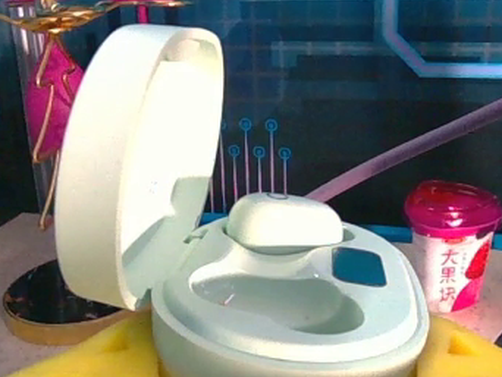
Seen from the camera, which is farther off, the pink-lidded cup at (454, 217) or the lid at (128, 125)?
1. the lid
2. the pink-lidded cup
2
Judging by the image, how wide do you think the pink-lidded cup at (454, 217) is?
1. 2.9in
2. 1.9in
1
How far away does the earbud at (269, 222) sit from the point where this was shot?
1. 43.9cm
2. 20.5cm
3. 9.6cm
3
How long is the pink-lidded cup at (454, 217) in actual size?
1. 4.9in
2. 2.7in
1
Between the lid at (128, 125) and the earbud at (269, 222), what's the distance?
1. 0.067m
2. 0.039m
2
